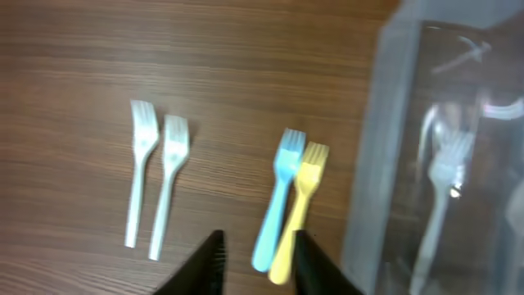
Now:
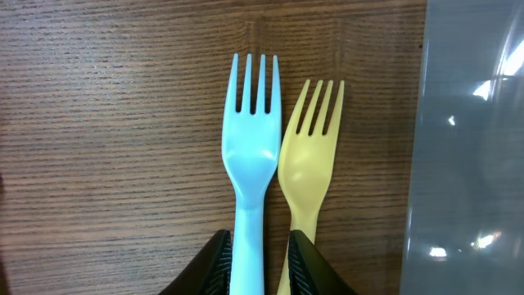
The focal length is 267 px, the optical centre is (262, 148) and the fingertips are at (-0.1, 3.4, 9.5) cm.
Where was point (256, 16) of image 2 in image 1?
[299, 117]
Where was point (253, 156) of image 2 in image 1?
[286, 167]
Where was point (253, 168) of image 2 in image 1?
[285, 172]
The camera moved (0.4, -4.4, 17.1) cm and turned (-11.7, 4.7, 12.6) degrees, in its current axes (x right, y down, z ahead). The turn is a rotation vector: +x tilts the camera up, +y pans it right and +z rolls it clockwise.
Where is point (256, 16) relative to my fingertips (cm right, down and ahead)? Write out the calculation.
Same point in image 1: (299, 117)
Lens distortion: small
With the camera's turn undone = (299, 117) rotated by (11.7, -4.7, -12.6) degrees = (264, 55)
Disparity in y = 55 − 16 = 39 px
Pixels from centre = 55 − 148 = -93 px
Depth = (focal length × move down − pixels from centre × move ahead) ÷ disparity = (267 × (-4.4) − (-93) × 17.1) ÷ 39 = (-1174.8 − (-1590.3)) ÷ 39 = 415.5 ÷ 39 = 10.7 cm
Right of the camera = (x − centre x) × depth ÷ focal length = (256 − 262) × 10.7 ÷ 267 = -0.2 cm
Down from the camera = (y − centre y) × depth ÷ focal length = (16 − 148) × 10.7 ÷ 267 = -5.3 cm
Offset = (right, down, depth) − fingertips = (-0.2, -5.3, 10.7) − (-0.1, 3.4, 9.5) = (-0.1, -8.7, 1.2) cm
Would the fingertips close on that exact spot? no
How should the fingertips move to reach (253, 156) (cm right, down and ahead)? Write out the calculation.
Same point in image 1: (286, 167)
Lens distortion: small
With the camera's turn undone = (286, 167) rotated by (11.7, -4.7, -12.6) degrees = (262, 109)
Disparity in y = 109 − 156 = -47 px
Pixels from centre = 109 − 148 = -39 px
Depth = (focal length × move down − pixels from centre × move ahead) ÷ disparity = (267 × (-4.4) − (-39) × 17.1) ÷ (-47) = (-1174.8 − (-666.9)) ÷ (-47) = -507.9 ÷ (-47) = 10.8 cm
Right of the camera = (x − centre x) × depth ÷ focal length = (253 − 262) × 10.8 ÷ 267 = -0.4 cm
Down from the camera = (y − centre y) × depth ÷ focal length = (156 − 148) × 10.8 ÷ 267 = 0.3 cm
Offset = (right, down, depth) − fingertips = (-0.4, 0.3, 10.8) − (-0.1, 3.4, 9.5) = (-0.3, -3.1, 1.3) cm
Would the fingertips close on that exact spot? no
